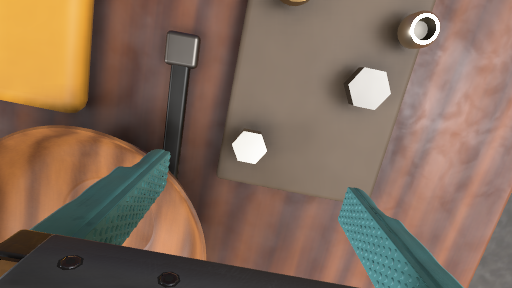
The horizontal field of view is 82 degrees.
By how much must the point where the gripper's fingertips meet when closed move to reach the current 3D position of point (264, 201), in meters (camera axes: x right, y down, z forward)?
(0.010, 0.044, 0.179)

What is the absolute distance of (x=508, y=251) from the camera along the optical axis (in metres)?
1.255

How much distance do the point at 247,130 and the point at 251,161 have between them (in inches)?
1.25

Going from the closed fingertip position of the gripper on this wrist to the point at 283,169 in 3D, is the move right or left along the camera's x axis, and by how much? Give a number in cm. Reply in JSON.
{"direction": "right", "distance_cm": 3.0}

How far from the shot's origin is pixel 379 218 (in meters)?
0.145

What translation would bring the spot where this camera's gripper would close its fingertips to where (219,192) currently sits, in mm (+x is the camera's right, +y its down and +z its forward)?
(-45, 32, 176)

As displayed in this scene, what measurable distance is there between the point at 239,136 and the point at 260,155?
0.094 ft

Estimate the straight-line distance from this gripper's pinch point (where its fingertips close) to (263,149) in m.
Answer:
0.113

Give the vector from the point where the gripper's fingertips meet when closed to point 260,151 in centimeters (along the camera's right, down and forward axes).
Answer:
(0.4, -1.9, 11.2)

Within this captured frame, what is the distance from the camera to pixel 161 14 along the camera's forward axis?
1.012 feet

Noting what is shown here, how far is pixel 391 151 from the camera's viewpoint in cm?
34.7

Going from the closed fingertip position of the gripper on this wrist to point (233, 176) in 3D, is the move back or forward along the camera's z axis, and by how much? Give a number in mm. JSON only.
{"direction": "forward", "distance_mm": 144}

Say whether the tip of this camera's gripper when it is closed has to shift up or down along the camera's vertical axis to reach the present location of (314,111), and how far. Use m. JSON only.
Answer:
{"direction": "up", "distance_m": 0.061}

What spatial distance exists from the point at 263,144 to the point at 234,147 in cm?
2.9

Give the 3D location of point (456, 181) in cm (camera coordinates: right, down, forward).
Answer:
(24.4, 4.6, 35.7)

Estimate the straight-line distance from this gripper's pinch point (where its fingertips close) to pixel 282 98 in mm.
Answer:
146

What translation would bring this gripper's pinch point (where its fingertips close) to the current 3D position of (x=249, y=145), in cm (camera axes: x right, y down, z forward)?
(-0.7, -2.5, 11.0)

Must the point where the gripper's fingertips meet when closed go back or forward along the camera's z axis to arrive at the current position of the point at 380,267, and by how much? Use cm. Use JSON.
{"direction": "back", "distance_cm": 5.5}

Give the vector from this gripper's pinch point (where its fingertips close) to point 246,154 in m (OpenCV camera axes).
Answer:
(-0.010, -0.016, 0.112)

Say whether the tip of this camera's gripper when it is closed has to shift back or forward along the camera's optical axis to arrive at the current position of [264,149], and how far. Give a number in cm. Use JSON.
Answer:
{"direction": "forward", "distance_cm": 11.1}
